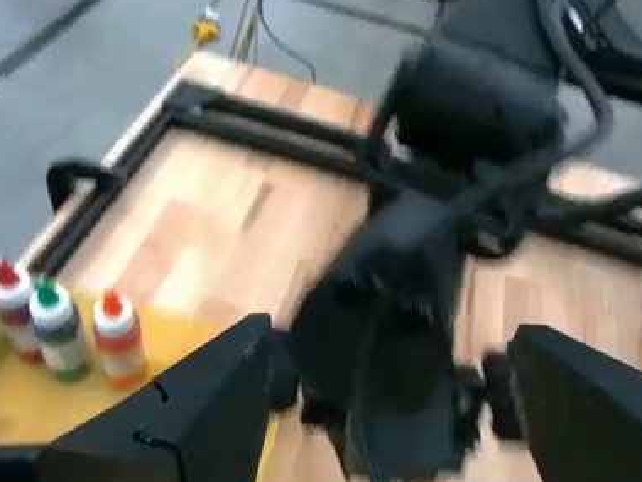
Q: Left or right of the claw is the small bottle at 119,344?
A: Left
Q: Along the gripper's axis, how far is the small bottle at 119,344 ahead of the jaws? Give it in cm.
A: 27.0 centimeters
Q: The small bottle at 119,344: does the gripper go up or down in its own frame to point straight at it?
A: Down
